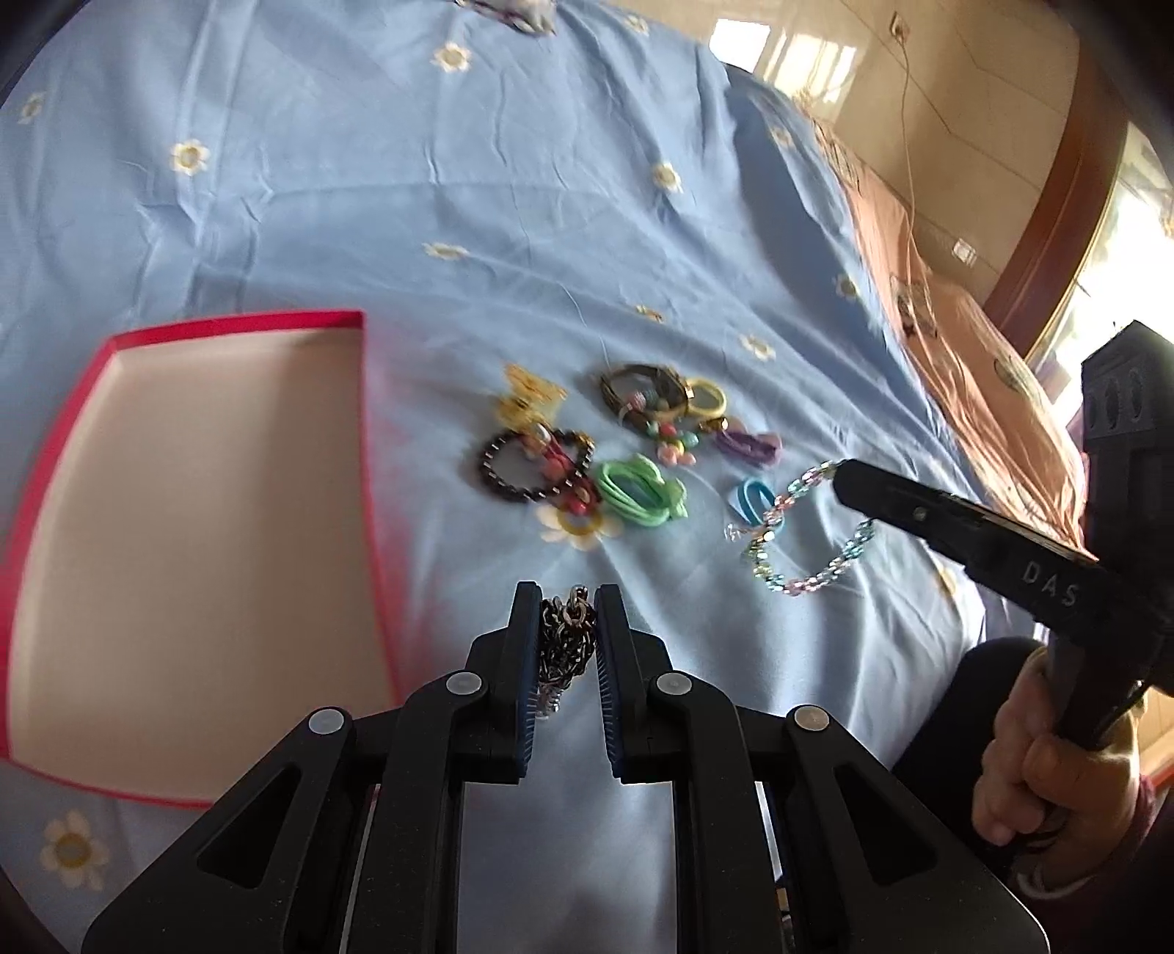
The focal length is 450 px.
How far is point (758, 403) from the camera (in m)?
0.353
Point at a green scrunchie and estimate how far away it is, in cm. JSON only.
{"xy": [654, 501], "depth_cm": 24.7}
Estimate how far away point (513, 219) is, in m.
0.435
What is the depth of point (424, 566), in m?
0.194
